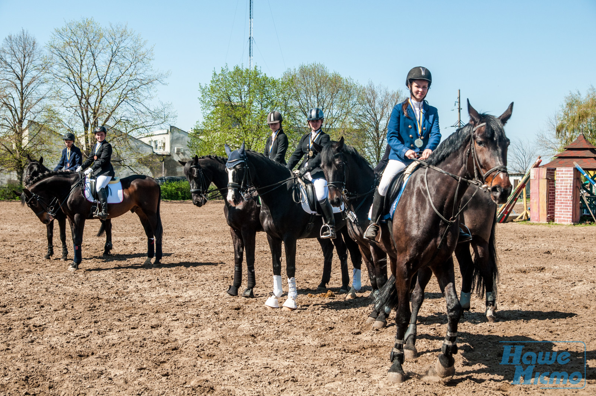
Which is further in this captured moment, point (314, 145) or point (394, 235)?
point (314, 145)

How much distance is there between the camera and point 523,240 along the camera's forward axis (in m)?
13.3

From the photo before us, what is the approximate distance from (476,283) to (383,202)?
283 centimetres

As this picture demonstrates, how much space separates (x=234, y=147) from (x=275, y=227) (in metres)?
32.9

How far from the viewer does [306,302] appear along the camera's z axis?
7020 millimetres

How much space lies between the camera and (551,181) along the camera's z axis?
58.6 feet

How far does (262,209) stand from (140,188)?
203 inches

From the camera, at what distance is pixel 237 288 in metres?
7.46

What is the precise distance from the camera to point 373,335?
5.38 metres

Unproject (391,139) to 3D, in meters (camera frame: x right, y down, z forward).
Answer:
(1.09, -0.68, 4.98)

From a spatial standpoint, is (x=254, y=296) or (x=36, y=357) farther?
(x=254, y=296)

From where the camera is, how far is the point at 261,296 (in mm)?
7383

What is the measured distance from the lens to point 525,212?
19.0 m

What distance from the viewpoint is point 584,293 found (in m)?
7.00

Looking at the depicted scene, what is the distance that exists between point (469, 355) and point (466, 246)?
1716 mm

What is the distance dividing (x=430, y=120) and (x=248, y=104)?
35187 millimetres

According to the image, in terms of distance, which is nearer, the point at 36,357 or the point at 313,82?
the point at 36,357

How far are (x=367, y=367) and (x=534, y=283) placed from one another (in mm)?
5043

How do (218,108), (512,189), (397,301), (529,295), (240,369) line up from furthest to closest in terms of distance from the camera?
1. (218,108)
2. (529,295)
3. (397,301)
4. (240,369)
5. (512,189)

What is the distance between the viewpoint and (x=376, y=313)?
19.2 ft

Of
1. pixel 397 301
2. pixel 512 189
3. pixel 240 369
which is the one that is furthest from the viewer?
pixel 397 301

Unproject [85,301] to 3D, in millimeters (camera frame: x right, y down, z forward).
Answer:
(-3485, 1701, 6980)

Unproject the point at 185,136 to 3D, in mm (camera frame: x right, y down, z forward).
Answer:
(-14819, -8159, 56062)
